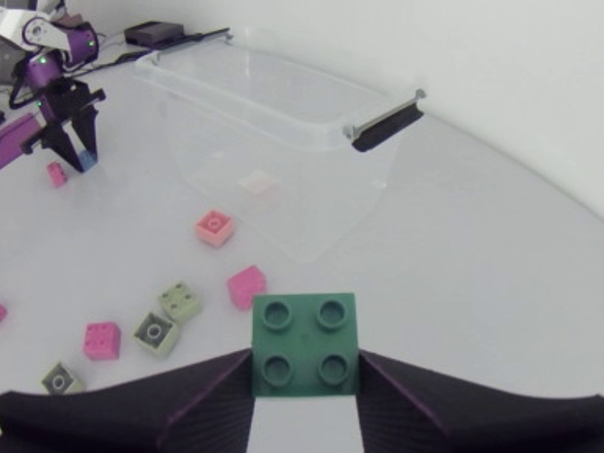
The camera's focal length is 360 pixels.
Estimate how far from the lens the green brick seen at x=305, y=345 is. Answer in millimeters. about 101 mm
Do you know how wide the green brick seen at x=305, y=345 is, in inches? about 1.2 in
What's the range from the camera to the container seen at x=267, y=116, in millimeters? about 233 mm
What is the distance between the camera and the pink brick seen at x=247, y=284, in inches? about 12.6 in
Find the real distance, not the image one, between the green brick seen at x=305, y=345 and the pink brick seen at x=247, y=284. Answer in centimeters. about 22.6 cm
